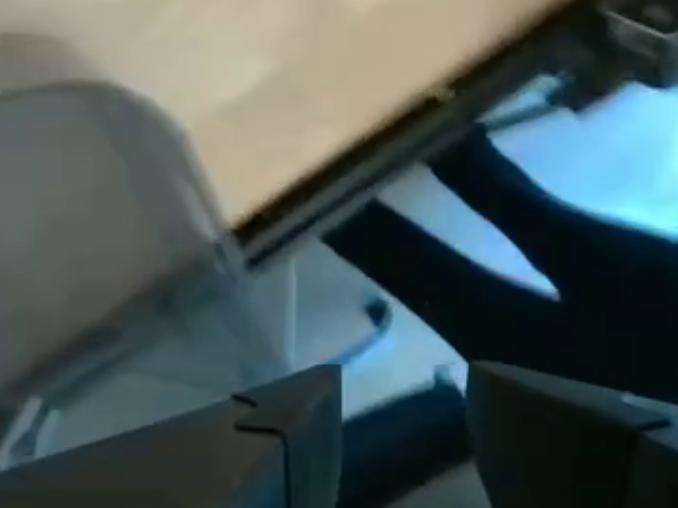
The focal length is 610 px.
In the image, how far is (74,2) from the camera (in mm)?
192

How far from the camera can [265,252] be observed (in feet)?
0.939

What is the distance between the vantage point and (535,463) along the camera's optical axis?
0.268ft

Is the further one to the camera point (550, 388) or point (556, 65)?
point (556, 65)

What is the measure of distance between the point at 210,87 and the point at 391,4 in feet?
0.260

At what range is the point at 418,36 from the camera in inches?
10.21

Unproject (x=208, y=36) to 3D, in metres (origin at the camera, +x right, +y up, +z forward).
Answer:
(-0.046, 0.076, 0.218)

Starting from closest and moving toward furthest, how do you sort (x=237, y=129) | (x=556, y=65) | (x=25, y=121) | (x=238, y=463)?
1. (x=238, y=463)
2. (x=25, y=121)
3. (x=237, y=129)
4. (x=556, y=65)

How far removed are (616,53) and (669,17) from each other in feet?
0.083

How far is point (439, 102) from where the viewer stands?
28.8 cm

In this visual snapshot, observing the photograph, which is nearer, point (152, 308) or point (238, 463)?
point (238, 463)

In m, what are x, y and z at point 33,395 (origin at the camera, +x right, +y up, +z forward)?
(-0.135, -0.063, 0.266)

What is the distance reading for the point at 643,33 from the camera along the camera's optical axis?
0.895 ft

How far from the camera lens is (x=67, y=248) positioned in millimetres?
237

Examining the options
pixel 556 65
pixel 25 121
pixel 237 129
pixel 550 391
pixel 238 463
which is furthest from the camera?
pixel 556 65

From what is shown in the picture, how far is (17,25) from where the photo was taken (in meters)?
0.188

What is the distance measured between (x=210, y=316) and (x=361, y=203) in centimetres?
9.0

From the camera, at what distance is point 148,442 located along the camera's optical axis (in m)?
0.059

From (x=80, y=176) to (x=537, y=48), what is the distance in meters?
0.209

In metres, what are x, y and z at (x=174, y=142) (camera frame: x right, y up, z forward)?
(-0.062, 0.042, 0.234)

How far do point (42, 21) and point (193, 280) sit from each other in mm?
122

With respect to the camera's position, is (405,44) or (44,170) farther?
(405,44)

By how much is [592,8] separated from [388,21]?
0.357 feet
